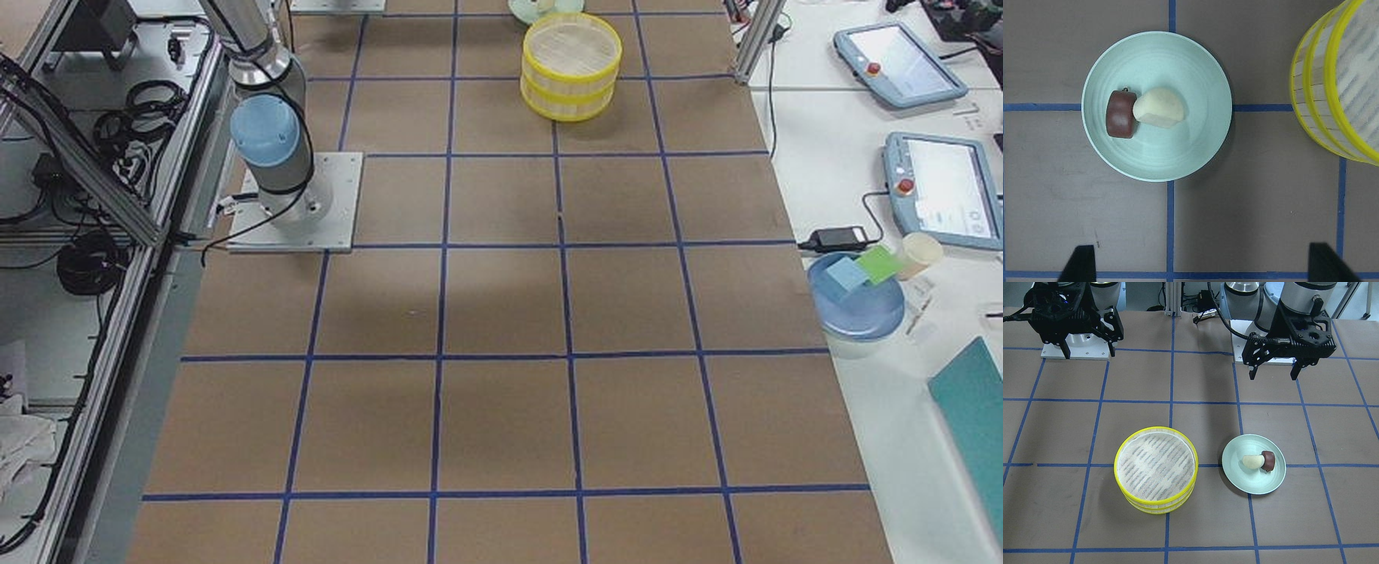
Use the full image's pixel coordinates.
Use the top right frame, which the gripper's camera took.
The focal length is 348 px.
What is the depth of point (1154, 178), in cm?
47.0
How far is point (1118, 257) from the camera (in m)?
0.499
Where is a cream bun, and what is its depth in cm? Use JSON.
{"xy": [1160, 109], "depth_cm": 43.4}
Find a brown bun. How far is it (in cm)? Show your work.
Location: (1121, 114)
Edges: (1119, 137), (1121, 89)
Size in the image = sqrt((1121 - 1119)^2 + (137 - 89)^2) = 48 px
Physical size: about 6.3 cm
Distance = focal length * physical size / size in the image = 348 * 6.3 / 48 = 45.7 cm
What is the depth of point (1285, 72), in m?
0.484
